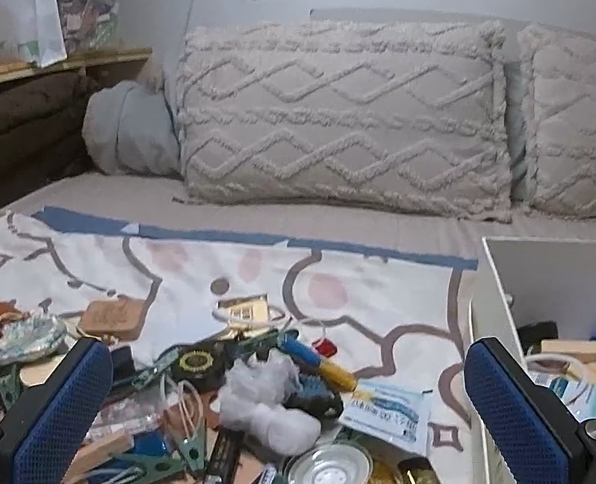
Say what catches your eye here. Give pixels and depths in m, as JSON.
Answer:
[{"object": "patterned blanket", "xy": [179, 256], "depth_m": 0.526}, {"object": "wooden block", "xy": [588, 352], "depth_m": 0.291}, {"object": "white tissue wad", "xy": [267, 401], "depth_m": 0.269}]

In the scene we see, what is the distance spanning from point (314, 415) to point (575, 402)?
0.19 metres

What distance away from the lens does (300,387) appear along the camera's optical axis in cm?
29.1

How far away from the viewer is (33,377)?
1.009ft

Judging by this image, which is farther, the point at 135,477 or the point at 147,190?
the point at 147,190

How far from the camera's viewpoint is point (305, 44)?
0.76 metres

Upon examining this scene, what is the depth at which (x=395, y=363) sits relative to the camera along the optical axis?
37.0cm

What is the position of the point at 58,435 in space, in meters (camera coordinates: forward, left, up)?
(0.073, 0.052, -0.043)

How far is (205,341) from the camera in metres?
0.37

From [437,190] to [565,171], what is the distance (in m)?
0.26

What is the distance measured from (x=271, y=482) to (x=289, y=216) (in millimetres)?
552

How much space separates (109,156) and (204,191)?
0.31 metres

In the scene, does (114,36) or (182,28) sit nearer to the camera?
(114,36)

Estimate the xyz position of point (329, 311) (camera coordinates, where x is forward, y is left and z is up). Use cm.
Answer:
(43.9, -3.4, -7.4)

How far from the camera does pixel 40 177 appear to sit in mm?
837

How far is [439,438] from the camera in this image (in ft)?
0.94

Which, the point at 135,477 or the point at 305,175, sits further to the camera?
the point at 305,175

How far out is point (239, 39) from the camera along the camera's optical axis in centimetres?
77.5
